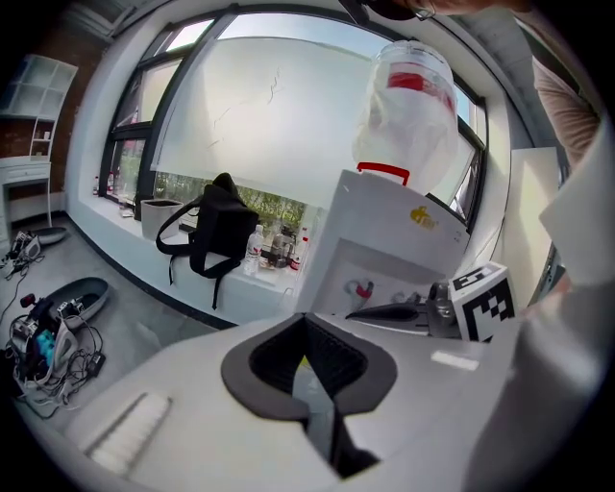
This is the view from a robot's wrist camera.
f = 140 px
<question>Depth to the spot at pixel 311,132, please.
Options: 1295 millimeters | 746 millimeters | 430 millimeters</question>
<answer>746 millimeters</answer>
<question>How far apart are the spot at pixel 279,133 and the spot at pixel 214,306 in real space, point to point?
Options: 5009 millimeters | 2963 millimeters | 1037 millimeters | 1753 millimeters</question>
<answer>1037 millimeters</answer>
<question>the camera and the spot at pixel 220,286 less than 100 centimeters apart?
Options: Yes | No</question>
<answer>Yes</answer>
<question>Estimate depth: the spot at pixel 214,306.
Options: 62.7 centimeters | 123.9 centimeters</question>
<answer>62.7 centimeters</answer>
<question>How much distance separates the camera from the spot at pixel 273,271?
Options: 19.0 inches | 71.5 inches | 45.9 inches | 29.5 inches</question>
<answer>29.5 inches</answer>
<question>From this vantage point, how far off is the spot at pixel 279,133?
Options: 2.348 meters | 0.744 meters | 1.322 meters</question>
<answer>0.744 meters</answer>
